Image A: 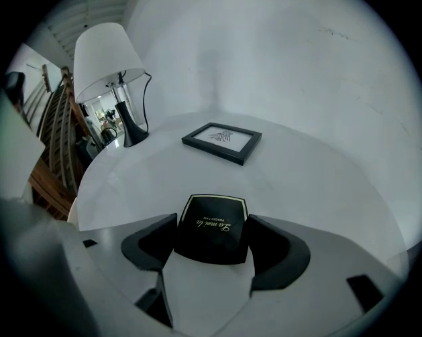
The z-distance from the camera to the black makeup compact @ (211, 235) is 0.090 meters.
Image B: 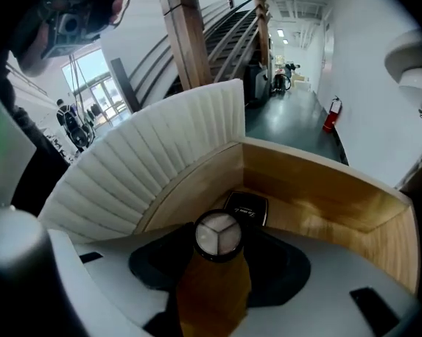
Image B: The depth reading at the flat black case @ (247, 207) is 0.160 meters.
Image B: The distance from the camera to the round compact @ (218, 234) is 0.090 meters.
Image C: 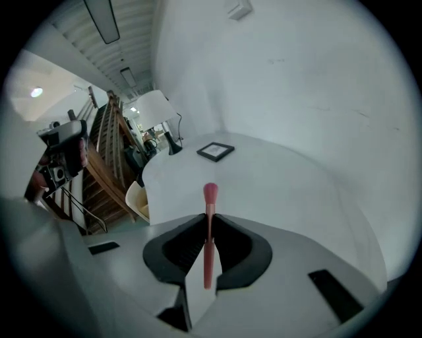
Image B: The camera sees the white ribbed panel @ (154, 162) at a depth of 0.093 meters.
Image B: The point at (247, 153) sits 0.147 meters from the camera.
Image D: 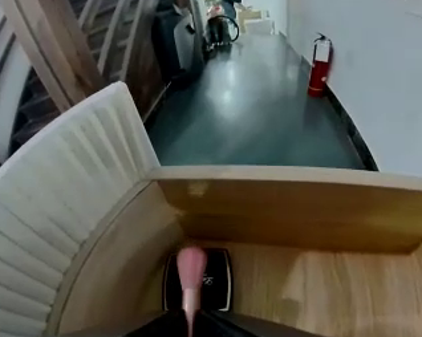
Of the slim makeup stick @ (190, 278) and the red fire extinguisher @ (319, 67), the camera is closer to the slim makeup stick.
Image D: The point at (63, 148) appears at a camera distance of 0.105 meters.
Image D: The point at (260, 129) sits 1.323 meters from the camera.
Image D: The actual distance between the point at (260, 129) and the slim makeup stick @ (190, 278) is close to 1.304 meters.
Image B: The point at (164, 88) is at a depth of 1.675 meters.
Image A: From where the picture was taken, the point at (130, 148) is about 0.262 meters away.
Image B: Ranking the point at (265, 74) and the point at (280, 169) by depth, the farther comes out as the point at (265, 74).
